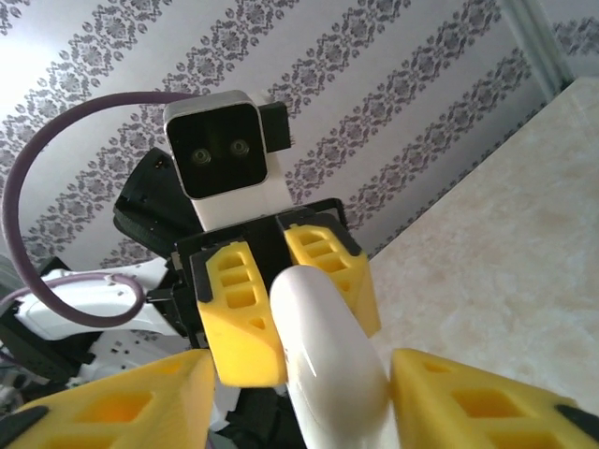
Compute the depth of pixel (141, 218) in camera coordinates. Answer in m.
It's roughly 0.259 m from the lens.
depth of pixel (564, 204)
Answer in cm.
51.9 cm or so.
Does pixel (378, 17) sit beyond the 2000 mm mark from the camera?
nope
